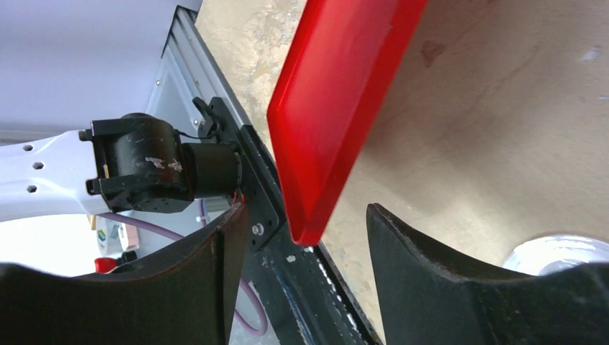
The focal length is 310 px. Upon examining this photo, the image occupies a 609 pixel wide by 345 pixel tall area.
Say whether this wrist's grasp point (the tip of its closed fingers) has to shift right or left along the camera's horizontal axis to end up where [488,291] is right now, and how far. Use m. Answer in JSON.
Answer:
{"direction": "right", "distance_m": 0.029}

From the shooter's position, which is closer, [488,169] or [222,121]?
[488,169]

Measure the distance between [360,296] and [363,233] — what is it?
5.5 cm

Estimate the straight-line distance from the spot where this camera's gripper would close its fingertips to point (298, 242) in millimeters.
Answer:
30

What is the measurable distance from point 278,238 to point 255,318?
0.389 feet

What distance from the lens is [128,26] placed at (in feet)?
1.54

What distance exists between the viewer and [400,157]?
0.764ft

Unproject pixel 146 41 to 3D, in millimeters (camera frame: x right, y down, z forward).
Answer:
(-266, -222, 503)

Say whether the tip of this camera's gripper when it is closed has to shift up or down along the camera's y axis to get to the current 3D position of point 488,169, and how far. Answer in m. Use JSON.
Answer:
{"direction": "up", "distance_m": 0.020}

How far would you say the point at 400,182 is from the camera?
0.23 metres

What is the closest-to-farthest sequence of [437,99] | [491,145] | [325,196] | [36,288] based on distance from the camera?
[36,288]
[325,196]
[491,145]
[437,99]

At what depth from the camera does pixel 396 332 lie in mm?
97

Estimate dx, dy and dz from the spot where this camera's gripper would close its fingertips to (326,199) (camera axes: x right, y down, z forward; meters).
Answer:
(0.009, -0.004, 0.005)

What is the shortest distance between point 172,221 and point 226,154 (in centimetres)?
25.1

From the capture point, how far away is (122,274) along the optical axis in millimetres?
65

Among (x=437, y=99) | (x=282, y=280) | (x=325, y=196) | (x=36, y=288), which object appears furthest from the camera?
(x=282, y=280)

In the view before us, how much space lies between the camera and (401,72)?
0.750ft

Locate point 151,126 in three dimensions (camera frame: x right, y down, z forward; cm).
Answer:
(-14.4, -4.7, 28.2)

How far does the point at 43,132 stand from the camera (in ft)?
1.75

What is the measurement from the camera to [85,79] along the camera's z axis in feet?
1.65

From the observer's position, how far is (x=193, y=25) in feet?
1.54

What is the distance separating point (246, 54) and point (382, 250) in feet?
1.07

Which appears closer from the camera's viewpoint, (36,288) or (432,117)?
(36,288)

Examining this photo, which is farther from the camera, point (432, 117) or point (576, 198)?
point (432, 117)

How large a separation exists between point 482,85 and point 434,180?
0.07 m

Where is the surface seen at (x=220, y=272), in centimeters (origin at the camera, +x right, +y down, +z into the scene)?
(-2.9, 3.0, 10.0)

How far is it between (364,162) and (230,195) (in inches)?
7.12
